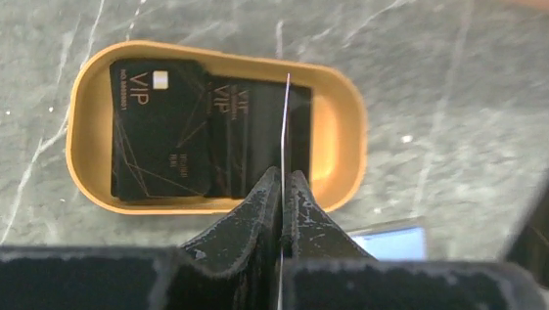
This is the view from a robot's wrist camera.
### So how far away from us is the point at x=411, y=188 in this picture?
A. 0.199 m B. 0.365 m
B

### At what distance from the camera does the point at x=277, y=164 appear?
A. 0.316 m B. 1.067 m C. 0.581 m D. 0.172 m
A

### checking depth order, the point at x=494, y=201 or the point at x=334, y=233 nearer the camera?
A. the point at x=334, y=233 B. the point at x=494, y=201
A

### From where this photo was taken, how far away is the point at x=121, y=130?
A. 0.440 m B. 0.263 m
B

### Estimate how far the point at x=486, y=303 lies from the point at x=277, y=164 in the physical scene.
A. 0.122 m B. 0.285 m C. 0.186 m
B

